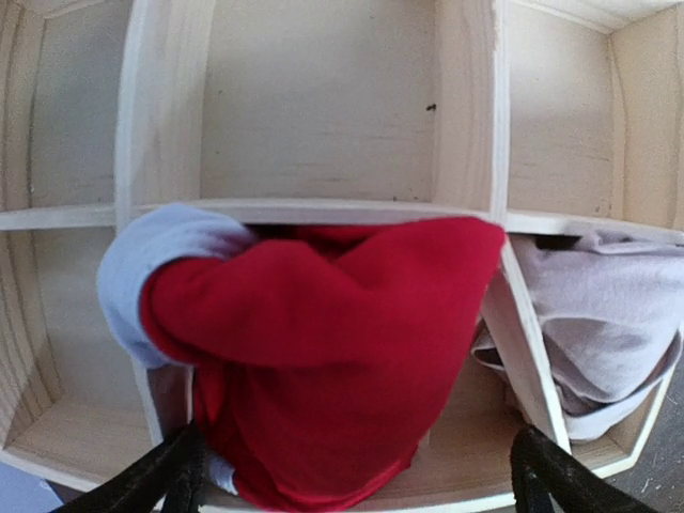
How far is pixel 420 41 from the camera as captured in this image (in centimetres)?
10.6

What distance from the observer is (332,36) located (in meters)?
0.105

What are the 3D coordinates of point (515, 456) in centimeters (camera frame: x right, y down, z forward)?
(4.8, 5.6, 8.9)

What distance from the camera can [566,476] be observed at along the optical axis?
0.205 feet

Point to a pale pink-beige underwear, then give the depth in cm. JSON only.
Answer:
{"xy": [599, 309], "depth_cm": 7.4}

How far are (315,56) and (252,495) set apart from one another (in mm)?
139

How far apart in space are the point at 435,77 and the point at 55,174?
15.0 cm

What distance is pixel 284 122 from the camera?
11.0 centimetres

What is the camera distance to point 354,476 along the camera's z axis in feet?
0.239

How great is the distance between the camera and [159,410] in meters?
0.079

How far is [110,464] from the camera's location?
91mm

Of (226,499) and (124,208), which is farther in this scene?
(226,499)

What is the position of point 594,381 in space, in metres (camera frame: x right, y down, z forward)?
(0.072, 0.034, 0.086)

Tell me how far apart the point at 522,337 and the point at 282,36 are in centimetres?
11.8

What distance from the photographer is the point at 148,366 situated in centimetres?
6.9

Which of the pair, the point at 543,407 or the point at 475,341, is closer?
the point at 543,407

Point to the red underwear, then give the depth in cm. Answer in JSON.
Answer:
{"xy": [321, 343], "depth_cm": 5.3}

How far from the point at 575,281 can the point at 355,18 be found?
107 millimetres

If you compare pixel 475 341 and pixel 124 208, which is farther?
pixel 475 341

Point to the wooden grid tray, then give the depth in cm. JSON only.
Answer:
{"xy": [159, 118], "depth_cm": 7.7}
